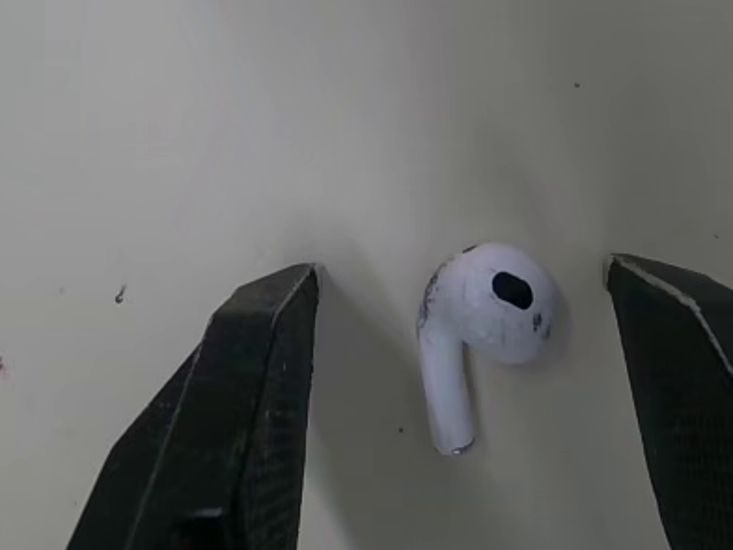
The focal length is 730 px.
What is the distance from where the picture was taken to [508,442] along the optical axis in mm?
106

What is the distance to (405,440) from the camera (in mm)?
107

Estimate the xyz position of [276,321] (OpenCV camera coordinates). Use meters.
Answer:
(-0.010, 0.005, 0.079)

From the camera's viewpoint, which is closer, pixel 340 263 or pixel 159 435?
pixel 159 435

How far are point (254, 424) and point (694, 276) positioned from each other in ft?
0.181

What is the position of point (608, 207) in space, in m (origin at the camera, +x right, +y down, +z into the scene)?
(0.033, -0.009, 0.098)

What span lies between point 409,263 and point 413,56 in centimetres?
2.8

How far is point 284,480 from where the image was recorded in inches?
3.06

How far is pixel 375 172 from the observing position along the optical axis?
0.327ft

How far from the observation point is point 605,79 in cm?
9.5

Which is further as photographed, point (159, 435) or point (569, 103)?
point (569, 103)

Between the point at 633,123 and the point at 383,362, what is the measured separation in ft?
0.157

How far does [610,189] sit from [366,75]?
1.45 inches

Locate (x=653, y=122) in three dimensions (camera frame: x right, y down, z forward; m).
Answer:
(0.039, -0.021, 0.096)

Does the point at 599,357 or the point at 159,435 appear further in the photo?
the point at 599,357

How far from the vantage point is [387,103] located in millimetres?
97

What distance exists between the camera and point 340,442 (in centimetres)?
10.8

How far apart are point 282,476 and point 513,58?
60 millimetres

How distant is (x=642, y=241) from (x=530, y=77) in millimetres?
27

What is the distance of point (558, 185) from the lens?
3.87 inches

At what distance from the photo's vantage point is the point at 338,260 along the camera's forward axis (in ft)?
0.337
